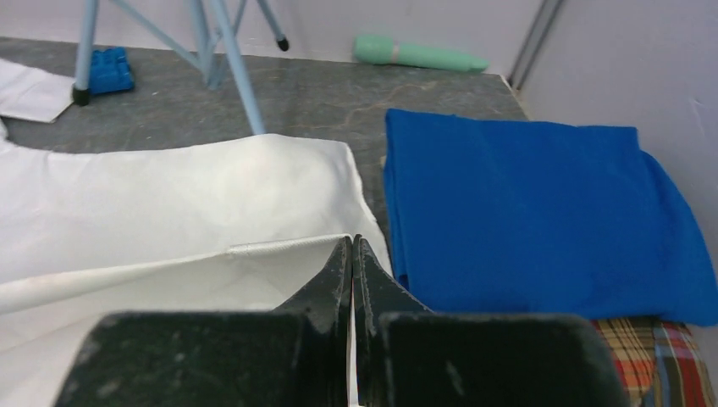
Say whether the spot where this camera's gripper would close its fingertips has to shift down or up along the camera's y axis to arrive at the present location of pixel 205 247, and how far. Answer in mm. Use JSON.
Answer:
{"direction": "down", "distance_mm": 24}

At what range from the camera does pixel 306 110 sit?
0.51m

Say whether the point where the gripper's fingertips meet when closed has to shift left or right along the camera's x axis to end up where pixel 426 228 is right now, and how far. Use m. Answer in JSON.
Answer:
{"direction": "right", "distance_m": 0.055}

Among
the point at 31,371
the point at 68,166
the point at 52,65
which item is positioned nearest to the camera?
the point at 31,371

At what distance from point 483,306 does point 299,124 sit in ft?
1.11

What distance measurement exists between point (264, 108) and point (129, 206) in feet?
0.71

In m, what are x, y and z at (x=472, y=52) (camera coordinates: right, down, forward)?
(0.198, -0.261, 0.628)

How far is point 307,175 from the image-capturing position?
37.6 cm

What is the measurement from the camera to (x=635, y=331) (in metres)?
0.28

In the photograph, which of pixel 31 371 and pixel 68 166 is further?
pixel 68 166

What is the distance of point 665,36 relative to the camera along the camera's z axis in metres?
0.38

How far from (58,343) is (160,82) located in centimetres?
37.7

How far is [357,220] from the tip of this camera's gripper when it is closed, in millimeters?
231

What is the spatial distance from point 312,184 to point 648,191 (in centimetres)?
30.9

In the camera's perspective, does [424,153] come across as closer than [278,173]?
Yes

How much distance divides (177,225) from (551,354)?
1.259 ft

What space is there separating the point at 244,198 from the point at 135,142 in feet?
0.55

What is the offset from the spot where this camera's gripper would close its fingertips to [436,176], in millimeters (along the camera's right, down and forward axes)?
(70, -41, 166)

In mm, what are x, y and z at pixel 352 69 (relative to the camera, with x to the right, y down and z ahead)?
(-7, -221, 595)

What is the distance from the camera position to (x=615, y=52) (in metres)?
0.44

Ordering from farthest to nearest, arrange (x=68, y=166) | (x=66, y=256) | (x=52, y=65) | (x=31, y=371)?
(x=52, y=65) > (x=68, y=166) > (x=66, y=256) > (x=31, y=371)

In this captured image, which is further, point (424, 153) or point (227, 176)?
point (227, 176)

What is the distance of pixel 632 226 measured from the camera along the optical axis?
29.9 centimetres

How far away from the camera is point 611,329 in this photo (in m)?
0.28

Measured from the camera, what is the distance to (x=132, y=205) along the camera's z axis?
37.0cm

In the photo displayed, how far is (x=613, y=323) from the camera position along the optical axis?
0.28m

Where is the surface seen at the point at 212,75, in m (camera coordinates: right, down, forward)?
(-0.184, -0.163, 0.462)
